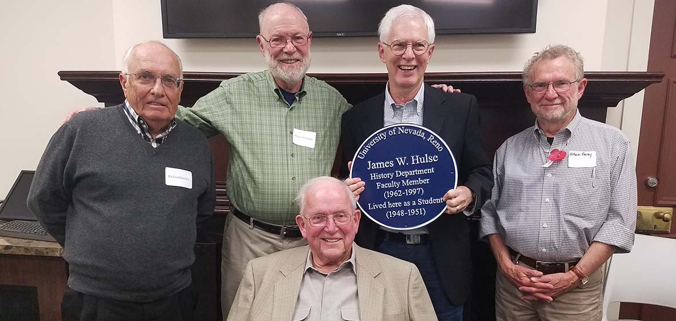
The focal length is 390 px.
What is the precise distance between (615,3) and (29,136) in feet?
12.3

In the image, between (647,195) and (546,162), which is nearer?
(546,162)

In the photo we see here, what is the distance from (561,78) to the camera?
5.22 feet

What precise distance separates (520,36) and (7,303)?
3290 millimetres

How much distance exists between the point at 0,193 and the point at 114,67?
1.27 m

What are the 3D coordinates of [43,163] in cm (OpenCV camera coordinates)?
(-107, 1, 143)

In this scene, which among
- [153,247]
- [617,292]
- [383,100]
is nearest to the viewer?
[153,247]

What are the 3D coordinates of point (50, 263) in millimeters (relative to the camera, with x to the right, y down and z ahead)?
(-1613, 580, 2197)

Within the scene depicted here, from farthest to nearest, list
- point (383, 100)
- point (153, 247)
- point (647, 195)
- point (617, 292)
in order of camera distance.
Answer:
point (647, 195) → point (617, 292) → point (383, 100) → point (153, 247)

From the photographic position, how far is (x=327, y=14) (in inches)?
85.5

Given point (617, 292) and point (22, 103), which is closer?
point (617, 292)

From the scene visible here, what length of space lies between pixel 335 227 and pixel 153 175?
0.69m

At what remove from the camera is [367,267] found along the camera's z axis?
1.50m

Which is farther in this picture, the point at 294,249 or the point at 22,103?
the point at 22,103

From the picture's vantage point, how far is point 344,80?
6.88 feet

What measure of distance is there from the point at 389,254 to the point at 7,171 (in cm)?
268

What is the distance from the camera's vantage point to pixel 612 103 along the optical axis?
2.08m

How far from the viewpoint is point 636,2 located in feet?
7.47

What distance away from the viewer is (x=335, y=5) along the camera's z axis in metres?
2.16

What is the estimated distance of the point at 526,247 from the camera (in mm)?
1651

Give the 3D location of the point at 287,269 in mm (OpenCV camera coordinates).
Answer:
(-194, 422, 1515)

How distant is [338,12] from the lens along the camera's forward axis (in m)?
2.16

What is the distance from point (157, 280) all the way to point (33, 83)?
76.6 inches
